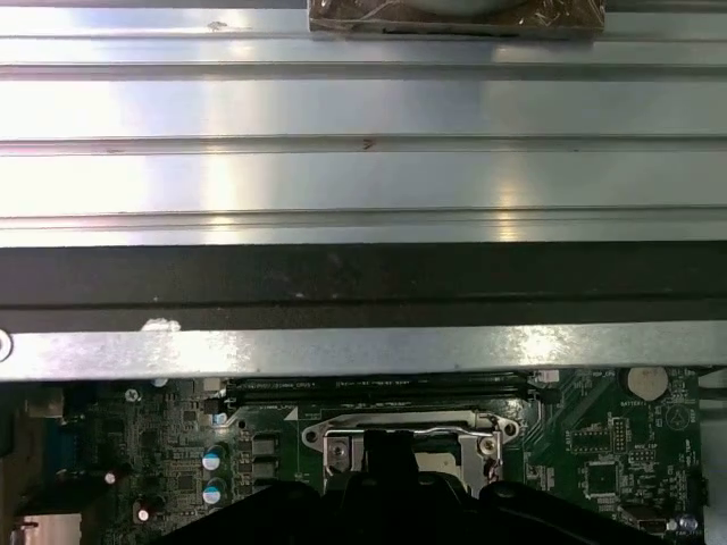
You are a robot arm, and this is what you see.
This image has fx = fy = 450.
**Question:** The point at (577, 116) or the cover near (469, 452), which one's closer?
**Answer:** the cover near (469, 452)

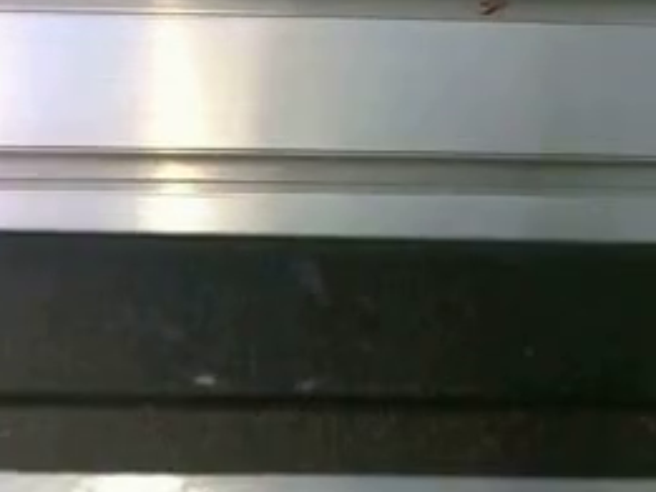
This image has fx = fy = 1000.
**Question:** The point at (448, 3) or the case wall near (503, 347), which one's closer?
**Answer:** the case wall near (503, 347)

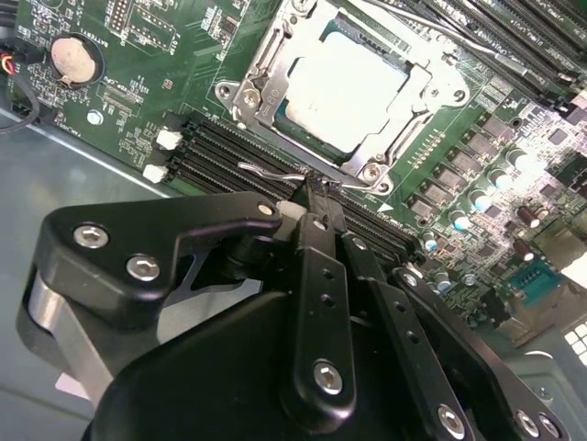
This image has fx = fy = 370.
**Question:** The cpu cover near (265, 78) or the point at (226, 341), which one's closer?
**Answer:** the point at (226, 341)

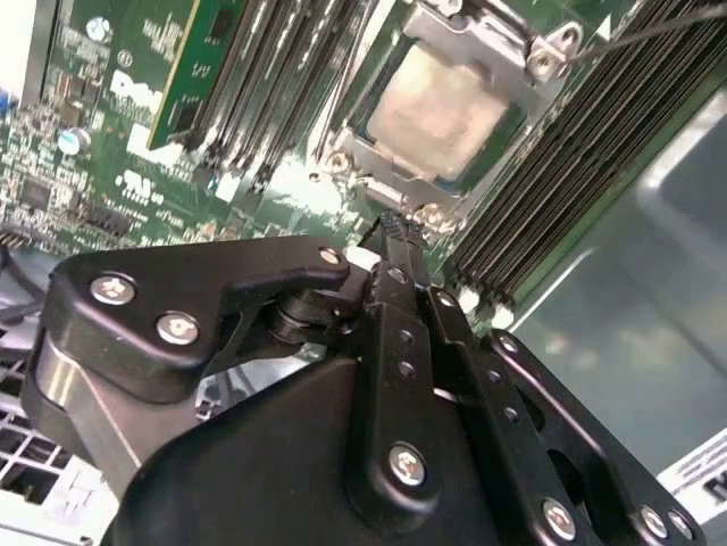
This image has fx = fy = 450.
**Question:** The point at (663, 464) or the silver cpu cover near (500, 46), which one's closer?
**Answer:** the point at (663, 464)

